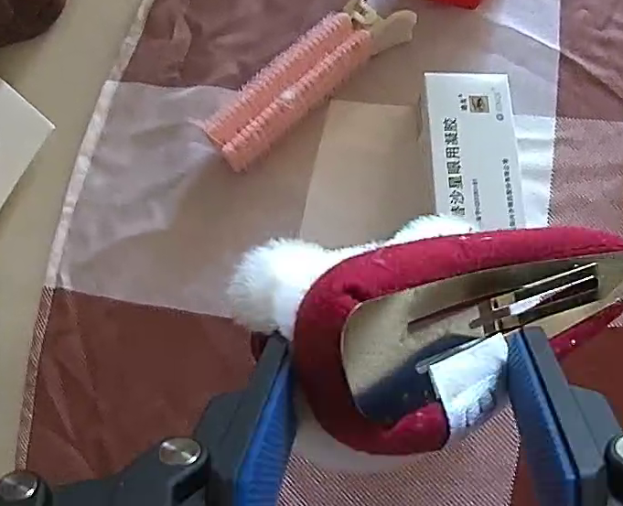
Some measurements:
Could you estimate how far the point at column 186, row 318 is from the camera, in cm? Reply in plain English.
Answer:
Close to 23.1 cm.
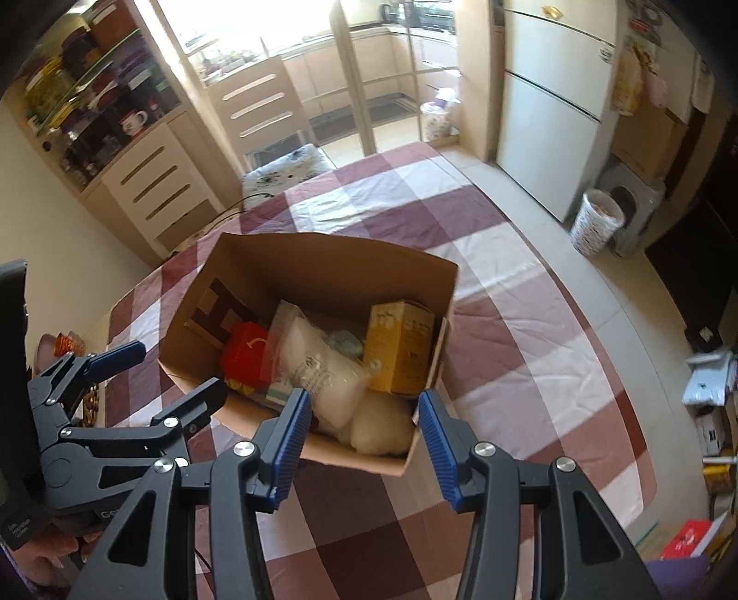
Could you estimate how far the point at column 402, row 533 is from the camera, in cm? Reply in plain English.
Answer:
Close to 24.7 cm.
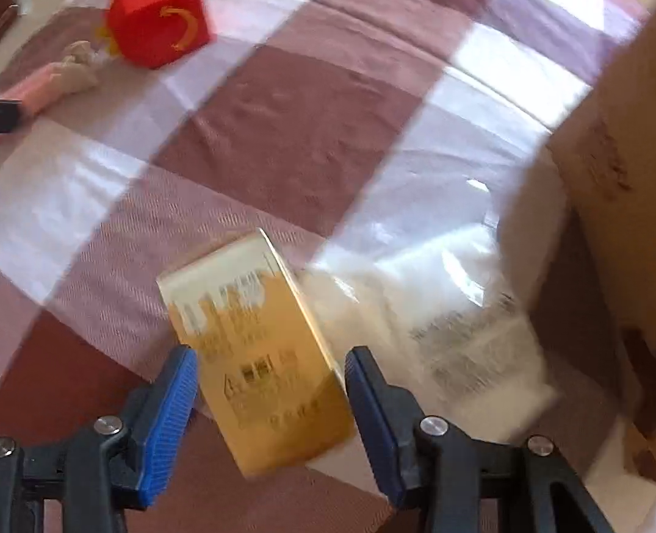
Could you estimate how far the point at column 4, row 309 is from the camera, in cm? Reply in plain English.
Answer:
Close to 15.9 cm.
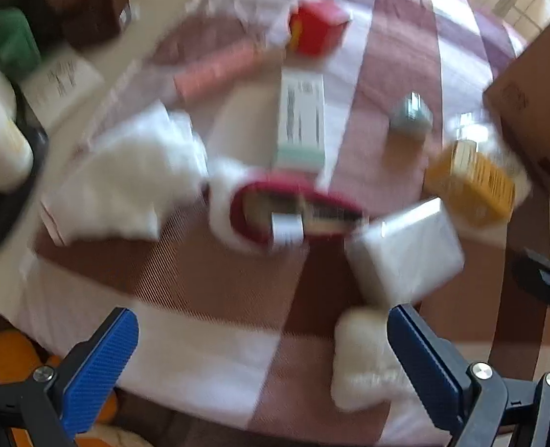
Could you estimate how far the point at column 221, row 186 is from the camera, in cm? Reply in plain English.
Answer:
Close to 19.3 cm.
